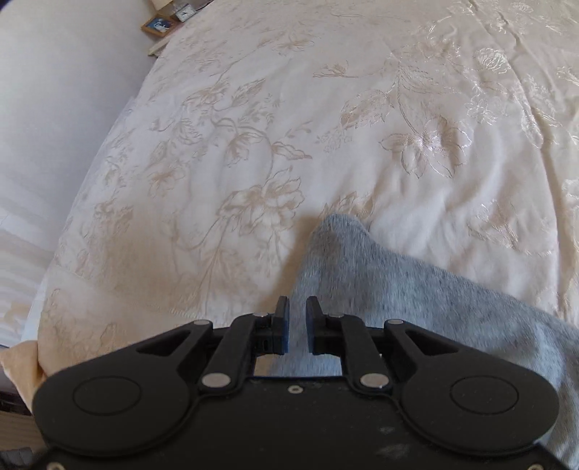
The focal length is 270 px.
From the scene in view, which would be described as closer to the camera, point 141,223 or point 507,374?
point 507,374

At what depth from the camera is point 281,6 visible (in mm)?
485

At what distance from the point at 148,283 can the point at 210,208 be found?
12.8 centimetres

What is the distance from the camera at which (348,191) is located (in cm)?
23.2

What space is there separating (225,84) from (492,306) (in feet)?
1.532

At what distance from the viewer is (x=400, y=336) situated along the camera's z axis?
0.078 m

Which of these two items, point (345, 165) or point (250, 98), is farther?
point (250, 98)

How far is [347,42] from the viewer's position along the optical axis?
31.6cm

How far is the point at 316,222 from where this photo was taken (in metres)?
0.235

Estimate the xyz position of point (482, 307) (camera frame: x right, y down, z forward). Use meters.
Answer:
(0.128, 0.049, 0.151)

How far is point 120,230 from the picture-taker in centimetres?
36.5

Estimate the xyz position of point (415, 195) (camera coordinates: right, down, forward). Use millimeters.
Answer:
(98, -35, 207)

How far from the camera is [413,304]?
0.163m

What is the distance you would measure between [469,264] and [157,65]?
949 millimetres

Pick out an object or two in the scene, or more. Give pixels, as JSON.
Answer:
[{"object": "white wall", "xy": [54, 108]}, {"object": "grey pants", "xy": [391, 289]}, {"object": "small clock", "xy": [184, 12]}]

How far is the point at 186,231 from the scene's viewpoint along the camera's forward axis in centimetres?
29.8

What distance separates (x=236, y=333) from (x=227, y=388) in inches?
1.14

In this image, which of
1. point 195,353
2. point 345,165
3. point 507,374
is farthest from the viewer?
point 345,165
